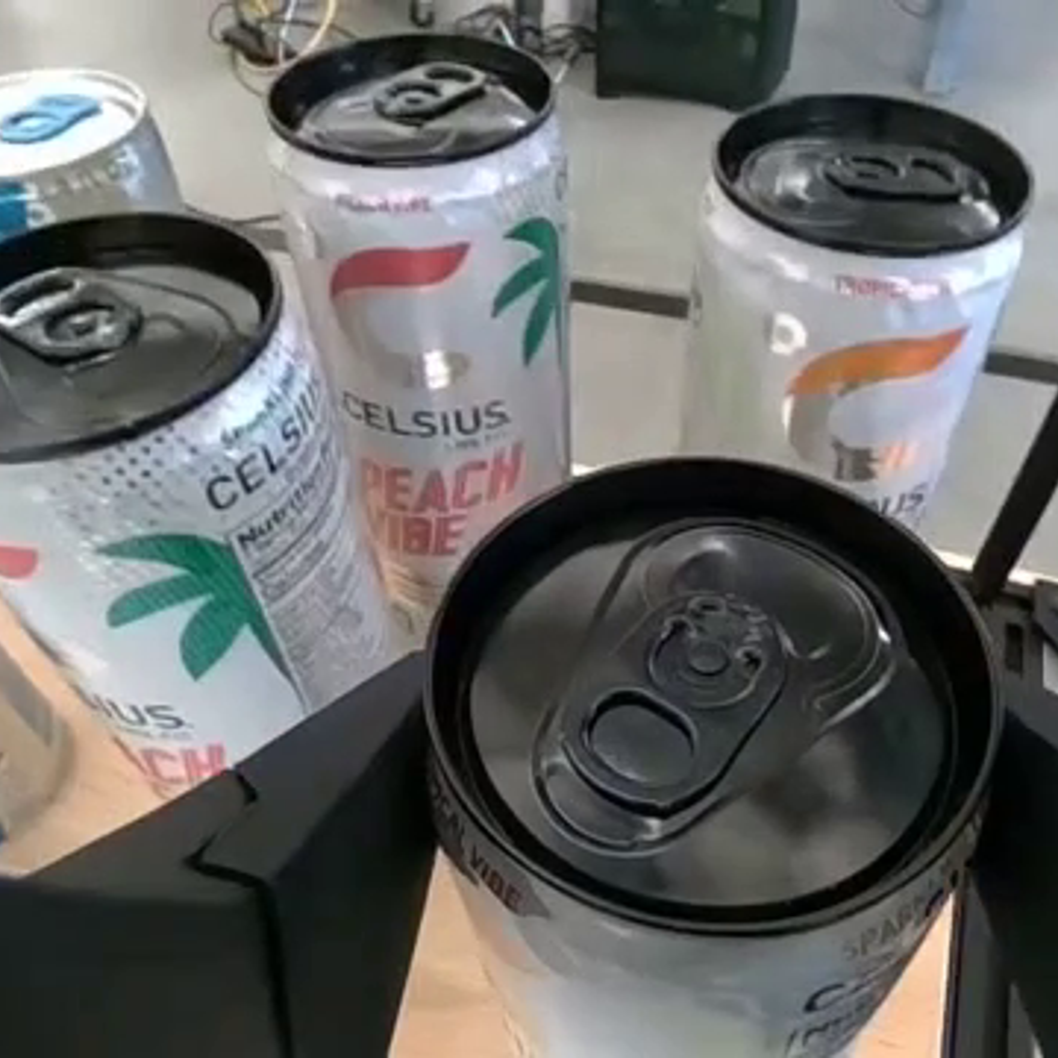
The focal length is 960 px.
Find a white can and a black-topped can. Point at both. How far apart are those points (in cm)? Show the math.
White can: pixel (868, 195), depth: about 16.0 cm
Black-topped can: pixel (98, 392), depth: about 12.5 cm
Offset in the image plane: about 11.8 cm
Depth offset = 16.0 - 12.5 = 3.5 cm
Straight-line distance = sqrt(offset in the image plane^2 + depth offset^2) = sqrt(11.8^2 + 3.5^2) = 12.3 cm
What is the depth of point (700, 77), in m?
2.27
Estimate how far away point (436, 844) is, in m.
0.10
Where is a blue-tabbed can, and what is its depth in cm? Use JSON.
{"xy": [39, 148], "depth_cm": 21.0}
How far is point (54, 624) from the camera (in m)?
0.14
